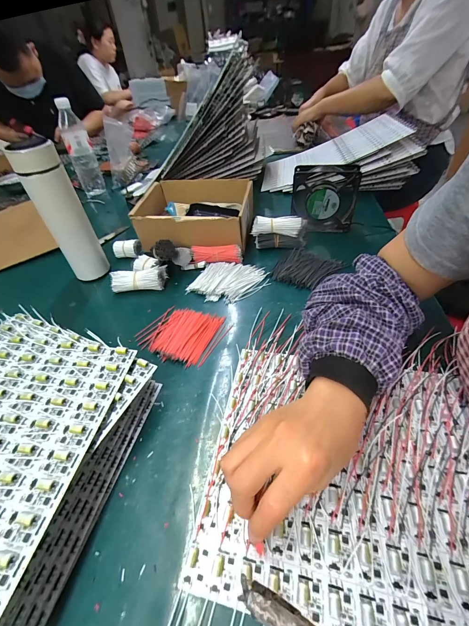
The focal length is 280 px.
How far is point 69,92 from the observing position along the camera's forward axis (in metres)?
1.59

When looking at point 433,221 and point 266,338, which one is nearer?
point 433,221

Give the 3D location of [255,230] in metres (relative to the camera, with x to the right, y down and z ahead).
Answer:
(0.041, -0.158, 0.539)

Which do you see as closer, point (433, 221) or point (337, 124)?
point (433, 221)

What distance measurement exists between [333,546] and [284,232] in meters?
0.46

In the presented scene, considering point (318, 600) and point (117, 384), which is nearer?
point (318, 600)

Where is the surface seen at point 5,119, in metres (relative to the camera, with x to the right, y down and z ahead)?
(-1.220, -1.028, 1.465)

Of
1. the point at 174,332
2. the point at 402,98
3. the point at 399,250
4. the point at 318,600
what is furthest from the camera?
the point at 402,98

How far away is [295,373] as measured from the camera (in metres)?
0.35

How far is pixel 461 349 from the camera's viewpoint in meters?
0.26

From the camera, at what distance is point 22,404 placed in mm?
277

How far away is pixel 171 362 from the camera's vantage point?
0.38 meters

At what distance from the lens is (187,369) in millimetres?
374

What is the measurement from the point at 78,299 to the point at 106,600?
42.4 cm

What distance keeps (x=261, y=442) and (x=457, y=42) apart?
3.729 feet

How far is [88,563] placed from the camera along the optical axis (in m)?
0.24

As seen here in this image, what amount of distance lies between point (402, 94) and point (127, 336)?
928 millimetres

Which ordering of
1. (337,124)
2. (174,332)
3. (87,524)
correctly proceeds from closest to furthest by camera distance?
(87,524)
(174,332)
(337,124)

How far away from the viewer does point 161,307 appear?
0.47 meters

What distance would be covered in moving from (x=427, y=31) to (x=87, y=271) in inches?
39.85

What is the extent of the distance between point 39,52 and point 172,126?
73.1 centimetres

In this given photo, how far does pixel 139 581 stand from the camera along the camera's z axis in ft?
0.75

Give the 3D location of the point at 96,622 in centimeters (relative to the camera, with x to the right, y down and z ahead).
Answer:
(-10.4, 23.4, 21.4)
